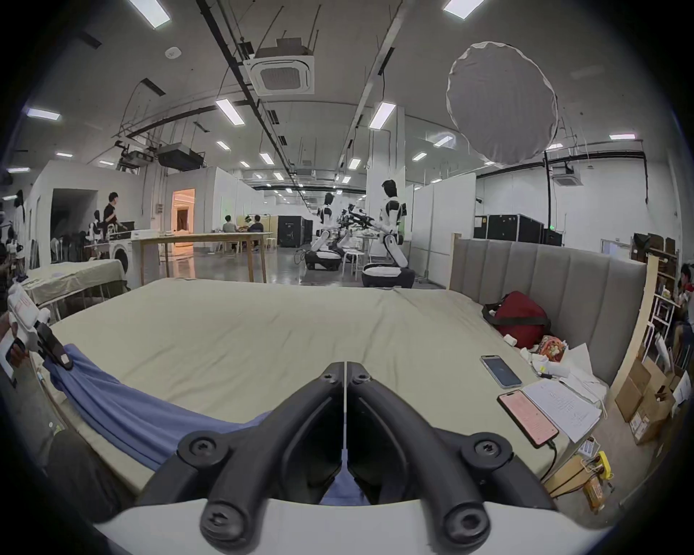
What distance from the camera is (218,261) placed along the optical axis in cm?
485.2

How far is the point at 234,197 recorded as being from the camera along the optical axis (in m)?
6.78

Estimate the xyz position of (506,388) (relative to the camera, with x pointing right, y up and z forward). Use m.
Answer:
(0.374, -0.261, 0.338)

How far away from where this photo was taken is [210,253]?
19.366 feet

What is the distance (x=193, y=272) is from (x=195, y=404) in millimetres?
4396

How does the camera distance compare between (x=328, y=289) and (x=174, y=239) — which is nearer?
(x=328, y=289)

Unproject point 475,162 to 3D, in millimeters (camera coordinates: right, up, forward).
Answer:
(5322, 4795, 6585)

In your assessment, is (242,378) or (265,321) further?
(265,321)

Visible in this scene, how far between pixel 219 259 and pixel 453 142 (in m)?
8.91

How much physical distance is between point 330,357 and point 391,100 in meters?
6.85

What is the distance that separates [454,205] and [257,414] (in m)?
3.27

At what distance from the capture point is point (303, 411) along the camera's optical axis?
6.7 cm

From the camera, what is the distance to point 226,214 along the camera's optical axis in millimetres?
6443

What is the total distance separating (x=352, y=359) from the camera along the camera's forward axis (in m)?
0.49

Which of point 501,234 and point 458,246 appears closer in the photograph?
point 458,246

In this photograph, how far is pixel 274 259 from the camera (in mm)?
5397

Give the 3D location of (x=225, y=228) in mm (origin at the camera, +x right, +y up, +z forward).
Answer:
(-3776, 1529, 5515)

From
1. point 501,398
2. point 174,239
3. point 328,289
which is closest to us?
point 501,398

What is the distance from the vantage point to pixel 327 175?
7.81 metres

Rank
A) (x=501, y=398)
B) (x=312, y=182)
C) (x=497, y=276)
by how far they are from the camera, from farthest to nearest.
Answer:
(x=312, y=182) → (x=497, y=276) → (x=501, y=398)

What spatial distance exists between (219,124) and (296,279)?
6692 mm

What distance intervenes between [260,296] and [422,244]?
3.33 metres

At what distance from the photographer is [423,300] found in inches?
39.82
